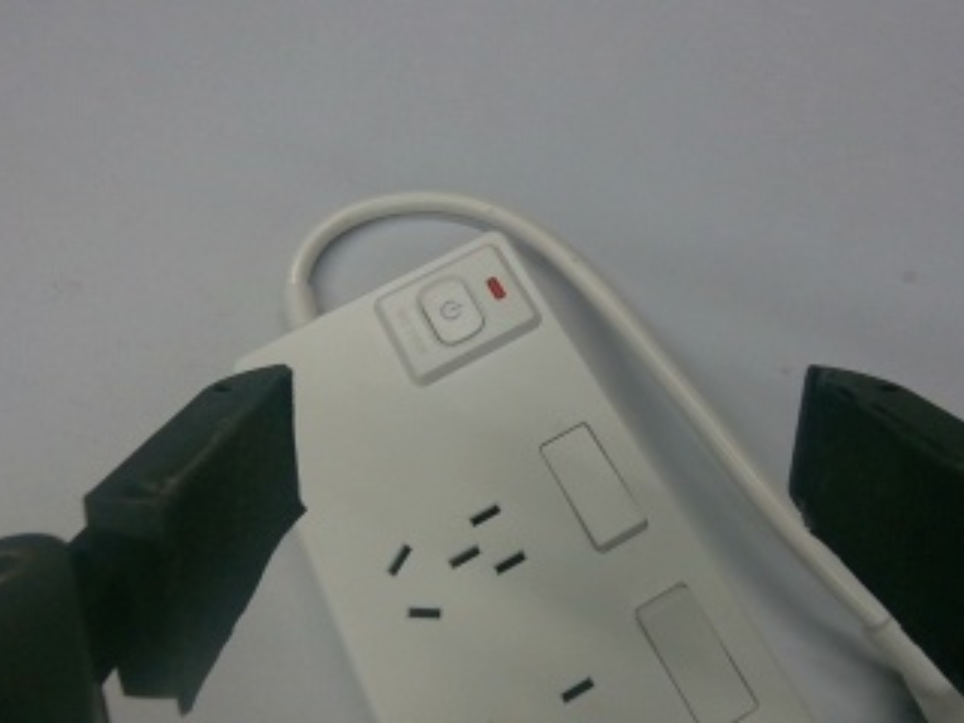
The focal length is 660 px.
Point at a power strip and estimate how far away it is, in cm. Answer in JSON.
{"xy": [531, 600], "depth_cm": 15.2}
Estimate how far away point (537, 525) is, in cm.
15.8
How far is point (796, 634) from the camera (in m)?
0.17
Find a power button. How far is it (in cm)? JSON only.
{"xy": [450, 308], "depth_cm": 17.7}
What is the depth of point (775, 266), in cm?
20.2
